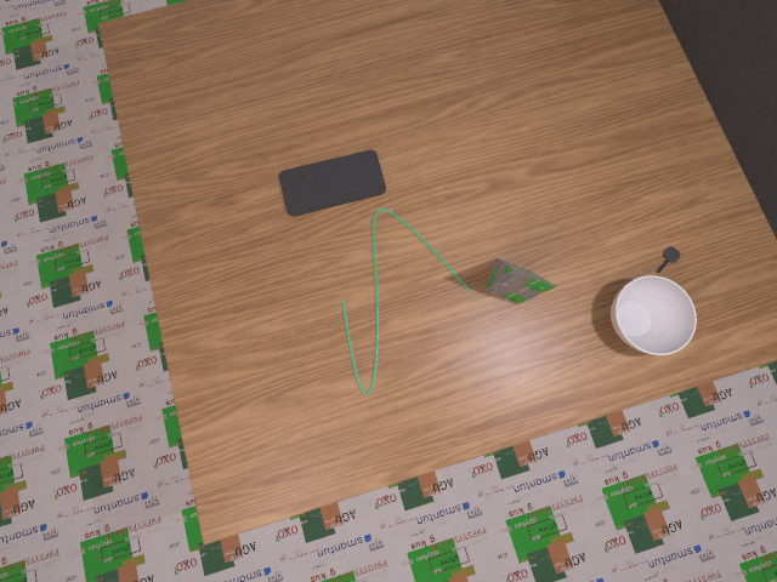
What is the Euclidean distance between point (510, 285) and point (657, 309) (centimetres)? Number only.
24.1

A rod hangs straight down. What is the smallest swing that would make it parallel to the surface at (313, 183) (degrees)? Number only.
90

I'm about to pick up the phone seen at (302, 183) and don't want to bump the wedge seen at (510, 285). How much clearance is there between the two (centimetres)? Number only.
19.8

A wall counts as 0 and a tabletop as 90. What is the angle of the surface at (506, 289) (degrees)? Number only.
0

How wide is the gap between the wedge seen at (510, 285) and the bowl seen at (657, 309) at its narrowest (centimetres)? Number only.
10.9

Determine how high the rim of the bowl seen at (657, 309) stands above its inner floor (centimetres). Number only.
5.1

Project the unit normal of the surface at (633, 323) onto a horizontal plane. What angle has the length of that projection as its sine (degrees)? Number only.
0

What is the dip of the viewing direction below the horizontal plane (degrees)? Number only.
80

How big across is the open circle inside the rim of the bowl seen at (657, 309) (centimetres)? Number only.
10.2

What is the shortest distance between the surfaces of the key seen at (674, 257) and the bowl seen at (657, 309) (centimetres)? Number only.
4.3

